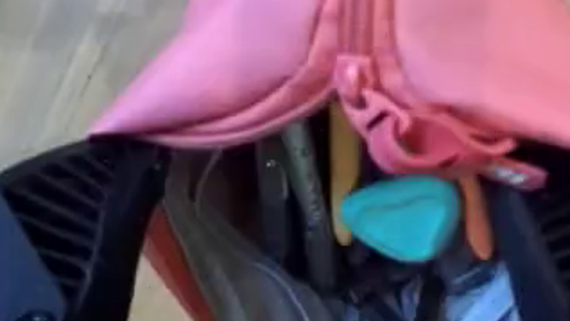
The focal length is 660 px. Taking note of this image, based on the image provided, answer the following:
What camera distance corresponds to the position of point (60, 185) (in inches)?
6.46

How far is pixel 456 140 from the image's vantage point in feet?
0.497

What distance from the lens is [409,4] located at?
6.02 inches

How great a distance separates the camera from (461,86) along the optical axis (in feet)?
0.497

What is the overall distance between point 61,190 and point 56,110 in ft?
0.389

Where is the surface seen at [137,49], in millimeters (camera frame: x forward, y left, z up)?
(245, 55, 42)

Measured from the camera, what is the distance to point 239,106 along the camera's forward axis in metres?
0.167

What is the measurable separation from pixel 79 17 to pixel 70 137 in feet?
0.195

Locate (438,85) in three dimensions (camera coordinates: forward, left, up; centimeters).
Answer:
(15.0, -3.6, 1.8)

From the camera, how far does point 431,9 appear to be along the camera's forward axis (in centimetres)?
15.5

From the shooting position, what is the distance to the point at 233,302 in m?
0.212

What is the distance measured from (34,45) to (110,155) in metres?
0.102

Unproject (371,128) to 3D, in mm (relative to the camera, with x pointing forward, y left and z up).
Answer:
(155, -21, 8)

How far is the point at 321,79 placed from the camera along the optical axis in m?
0.160

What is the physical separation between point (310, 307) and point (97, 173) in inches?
3.26

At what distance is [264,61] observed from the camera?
0.162 meters

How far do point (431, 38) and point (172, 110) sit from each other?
68 mm
